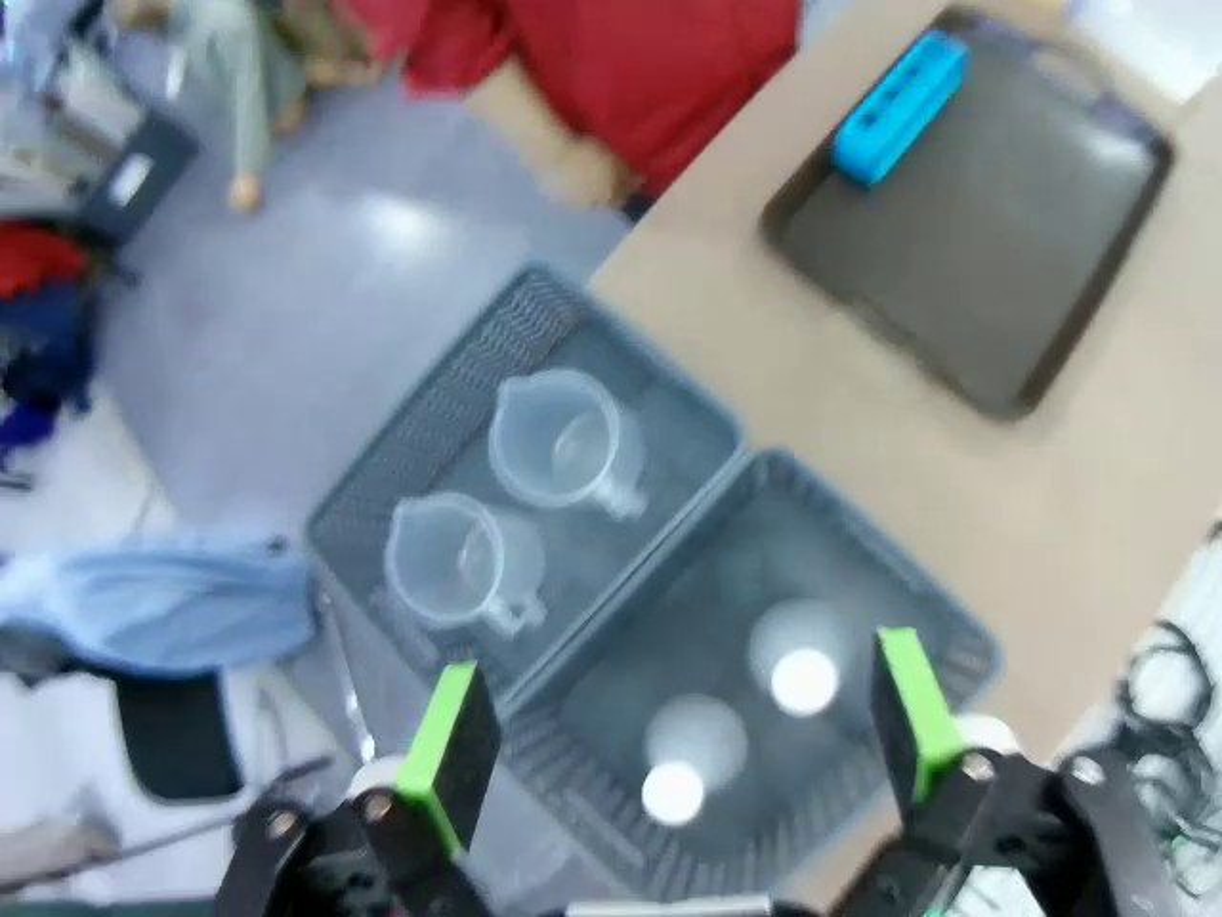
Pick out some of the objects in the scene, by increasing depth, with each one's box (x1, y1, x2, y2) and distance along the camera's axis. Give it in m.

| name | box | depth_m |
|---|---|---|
| blue rectangular block | [832, 31, 970, 185] | 0.521 |
| dark baking tray | [762, 8, 1172, 418] | 0.539 |
| gray plastic basket | [506, 451, 1001, 900] | 0.553 |
| gray plastic basket | [307, 267, 745, 693] | 0.581 |
| clear plastic measuring cup | [489, 369, 647, 520] | 0.603 |
| clear plastic measuring cup | [384, 493, 546, 638] | 0.606 |
| red cloth | [349, 0, 800, 195] | 0.619 |
| light blue cloth | [0, 535, 315, 676] | 1.218 |

